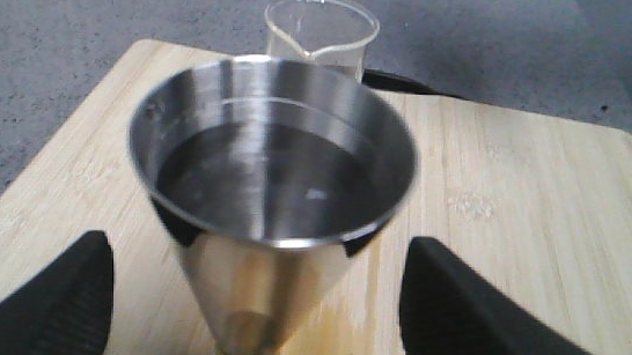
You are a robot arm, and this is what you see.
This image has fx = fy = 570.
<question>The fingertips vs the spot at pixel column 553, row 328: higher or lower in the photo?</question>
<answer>higher</answer>
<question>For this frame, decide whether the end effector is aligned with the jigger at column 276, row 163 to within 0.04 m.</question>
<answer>yes</answer>
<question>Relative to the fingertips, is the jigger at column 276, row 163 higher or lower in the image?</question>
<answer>higher</answer>
